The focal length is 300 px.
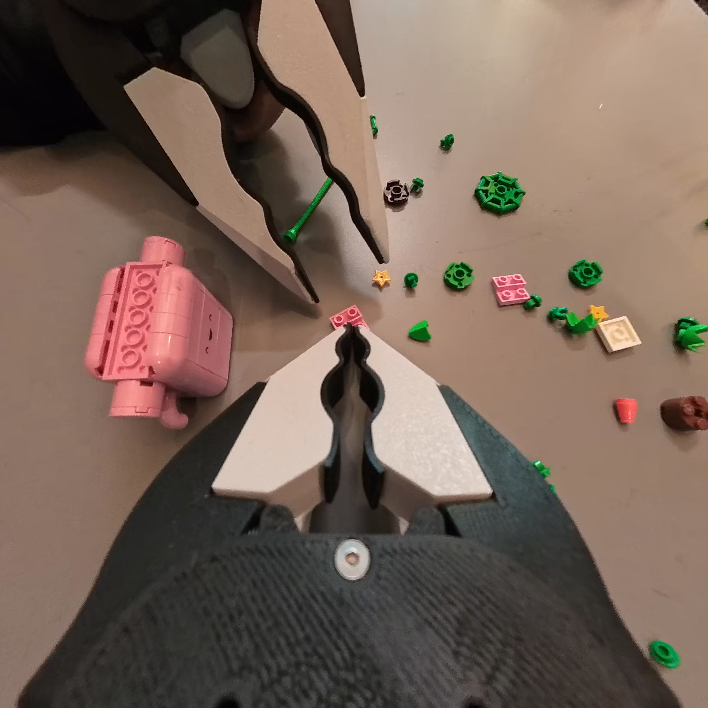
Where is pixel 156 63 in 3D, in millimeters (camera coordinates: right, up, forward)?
(-71, 104, 106)

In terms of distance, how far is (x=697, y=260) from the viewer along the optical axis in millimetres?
173

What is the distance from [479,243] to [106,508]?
9.29 inches

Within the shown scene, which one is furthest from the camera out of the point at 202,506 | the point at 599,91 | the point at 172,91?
the point at 599,91

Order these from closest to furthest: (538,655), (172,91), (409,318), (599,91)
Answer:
(538,655) < (172,91) < (409,318) < (599,91)

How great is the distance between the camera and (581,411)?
0.148 m

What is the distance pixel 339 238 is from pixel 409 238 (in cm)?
4.2

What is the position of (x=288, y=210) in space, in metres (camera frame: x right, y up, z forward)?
(-0.041, 0.089, 0.184)

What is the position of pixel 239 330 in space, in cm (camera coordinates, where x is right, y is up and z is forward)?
(-6.2, 1.3, 16.1)

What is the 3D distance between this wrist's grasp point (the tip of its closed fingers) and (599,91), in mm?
254

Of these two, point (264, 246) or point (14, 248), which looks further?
point (14, 248)

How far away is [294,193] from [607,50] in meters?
0.265

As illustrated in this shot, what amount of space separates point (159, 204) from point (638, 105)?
1.087ft

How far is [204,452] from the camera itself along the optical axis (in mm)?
72

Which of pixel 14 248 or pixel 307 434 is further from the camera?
pixel 14 248

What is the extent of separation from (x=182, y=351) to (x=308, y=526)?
3.59 inches

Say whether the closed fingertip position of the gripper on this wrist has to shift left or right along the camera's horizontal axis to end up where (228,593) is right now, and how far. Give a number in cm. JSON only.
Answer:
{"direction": "left", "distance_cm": 1.9}

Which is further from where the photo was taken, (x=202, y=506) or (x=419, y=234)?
(x=419, y=234)

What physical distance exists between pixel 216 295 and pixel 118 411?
0.082m

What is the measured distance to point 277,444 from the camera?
0.245ft

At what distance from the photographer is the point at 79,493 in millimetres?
138

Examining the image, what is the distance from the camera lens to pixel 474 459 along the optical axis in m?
0.071

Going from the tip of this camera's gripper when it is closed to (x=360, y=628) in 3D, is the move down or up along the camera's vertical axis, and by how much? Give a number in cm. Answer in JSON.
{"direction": "down", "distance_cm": 5.4}

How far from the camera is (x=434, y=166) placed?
7.62 inches

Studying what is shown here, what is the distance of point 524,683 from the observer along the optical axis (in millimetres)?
38

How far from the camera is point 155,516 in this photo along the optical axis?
6.0cm

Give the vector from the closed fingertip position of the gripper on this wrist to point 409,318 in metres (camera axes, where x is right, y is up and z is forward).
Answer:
(0.030, 0.005, 0.010)
